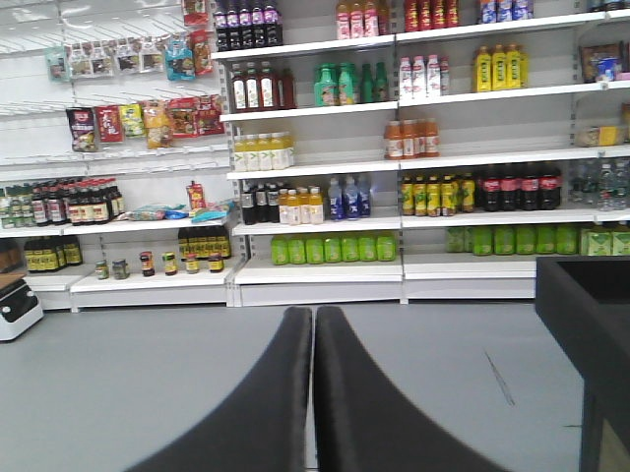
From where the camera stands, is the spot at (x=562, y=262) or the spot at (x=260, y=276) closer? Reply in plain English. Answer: It's the spot at (x=562, y=262).
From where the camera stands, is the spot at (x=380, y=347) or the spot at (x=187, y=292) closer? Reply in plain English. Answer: It's the spot at (x=380, y=347).
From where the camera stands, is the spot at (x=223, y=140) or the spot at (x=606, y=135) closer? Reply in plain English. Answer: It's the spot at (x=606, y=135).
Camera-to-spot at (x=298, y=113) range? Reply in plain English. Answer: I'd say 2.40 metres.
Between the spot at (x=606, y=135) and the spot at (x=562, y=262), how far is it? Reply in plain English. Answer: About 1.84 metres apart.
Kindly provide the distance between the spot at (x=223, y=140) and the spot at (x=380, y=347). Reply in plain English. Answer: ~1.48 metres
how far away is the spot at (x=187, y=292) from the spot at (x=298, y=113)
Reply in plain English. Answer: Around 1.12 metres, point to point.
